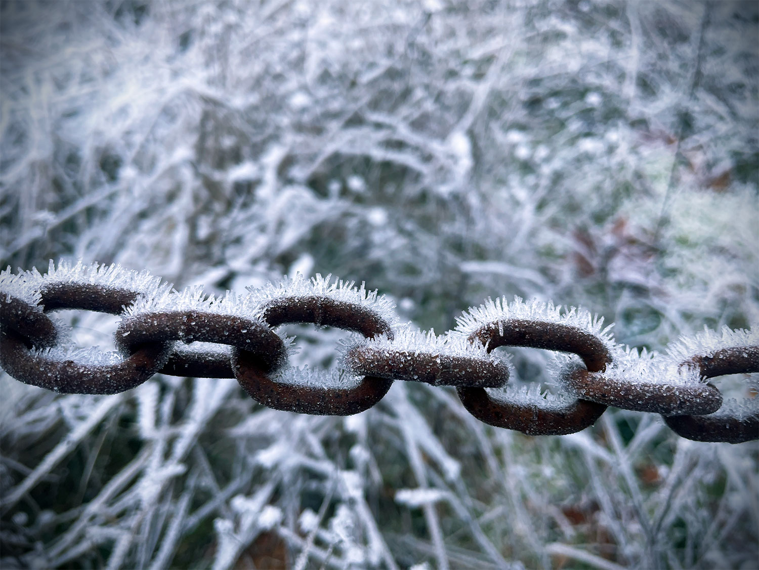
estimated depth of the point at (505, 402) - 18.6cm
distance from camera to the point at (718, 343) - 18.9cm
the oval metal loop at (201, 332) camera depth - 16.7cm
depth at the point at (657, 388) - 17.3cm
